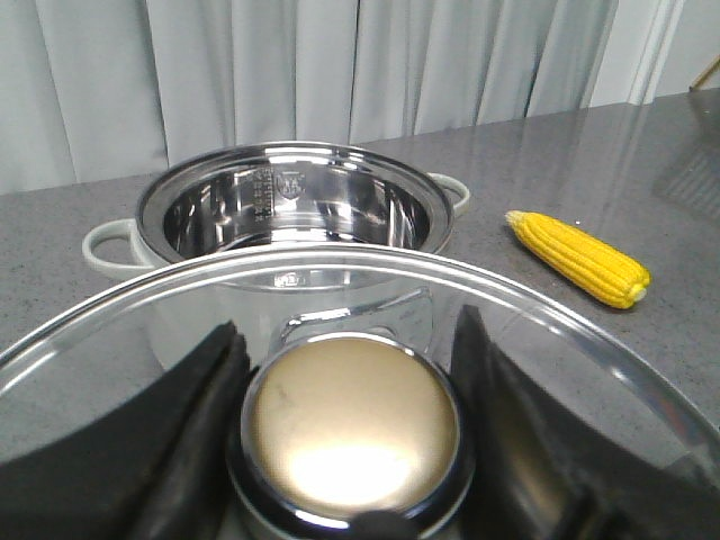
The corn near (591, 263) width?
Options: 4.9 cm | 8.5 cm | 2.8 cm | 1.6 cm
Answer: 4.9 cm
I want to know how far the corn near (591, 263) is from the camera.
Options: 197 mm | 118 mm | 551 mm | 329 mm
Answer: 551 mm
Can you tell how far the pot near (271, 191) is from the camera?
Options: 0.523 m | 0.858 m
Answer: 0.523 m
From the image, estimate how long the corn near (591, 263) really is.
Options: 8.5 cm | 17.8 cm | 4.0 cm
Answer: 17.8 cm
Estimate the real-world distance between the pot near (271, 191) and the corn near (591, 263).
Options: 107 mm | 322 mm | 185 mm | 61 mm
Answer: 322 mm
